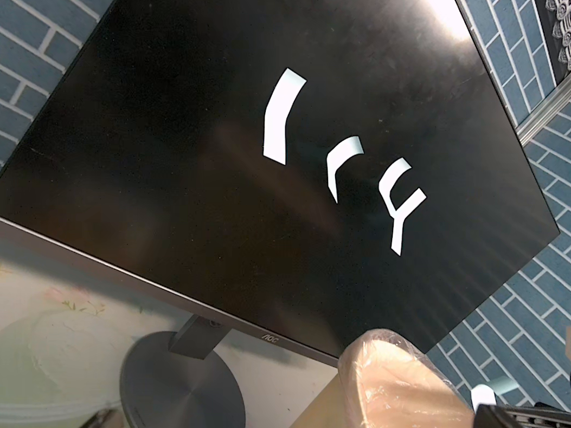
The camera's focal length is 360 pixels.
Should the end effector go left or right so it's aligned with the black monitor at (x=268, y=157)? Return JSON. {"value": "left"}
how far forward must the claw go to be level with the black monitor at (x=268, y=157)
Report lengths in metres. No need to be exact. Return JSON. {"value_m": 0.23}
